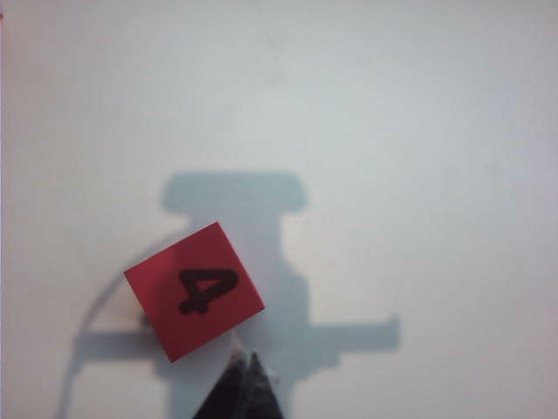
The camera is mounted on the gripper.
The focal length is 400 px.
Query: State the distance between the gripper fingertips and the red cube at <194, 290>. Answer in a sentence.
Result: The distance from the fingertips to the red cube at <194, 290> is 10.5 centimetres.
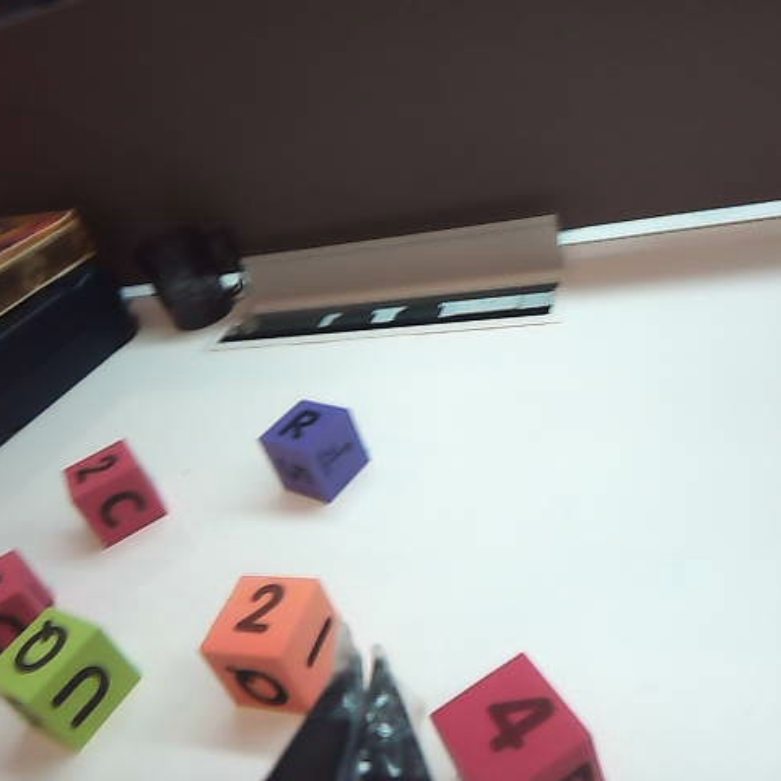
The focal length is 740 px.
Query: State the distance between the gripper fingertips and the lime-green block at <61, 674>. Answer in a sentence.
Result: The distance from the fingertips to the lime-green block at <61, 674> is 38.3 centimetres.
